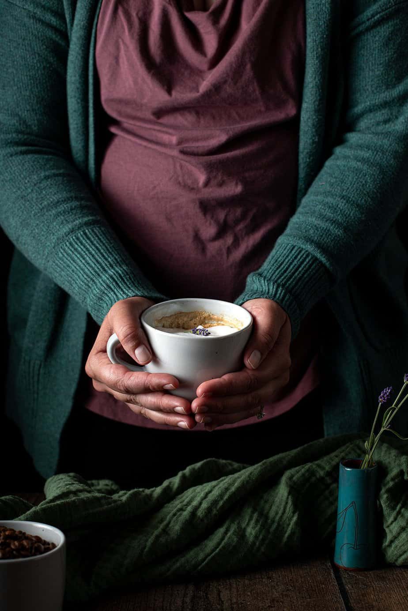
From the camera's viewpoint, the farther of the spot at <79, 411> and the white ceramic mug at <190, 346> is the spot at <79, 411>.
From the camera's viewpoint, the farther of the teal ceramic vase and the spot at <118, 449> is the spot at <118, 449>.
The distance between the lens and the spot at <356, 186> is 111 cm.
